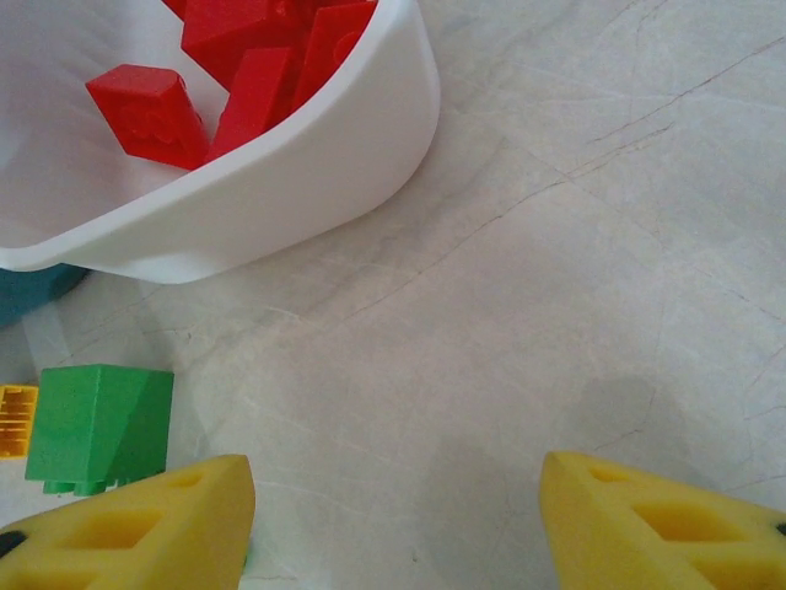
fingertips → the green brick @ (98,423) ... 118mm.
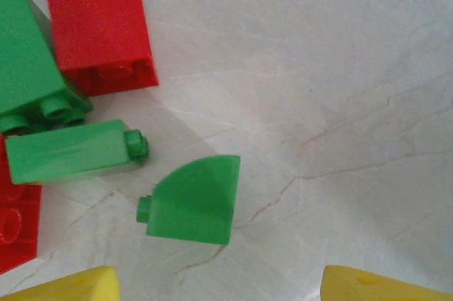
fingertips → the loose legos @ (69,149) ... 65mm.
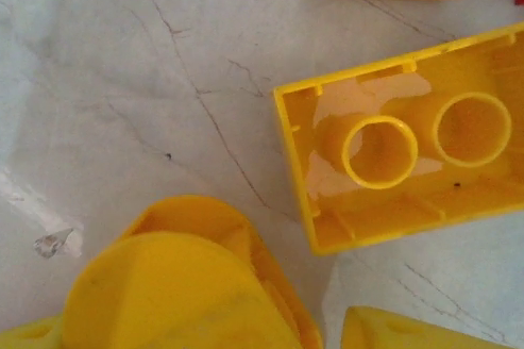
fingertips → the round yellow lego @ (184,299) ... 28mm.
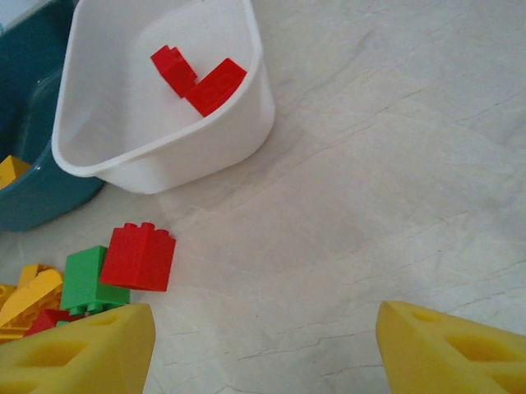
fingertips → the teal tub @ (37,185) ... 232mm.
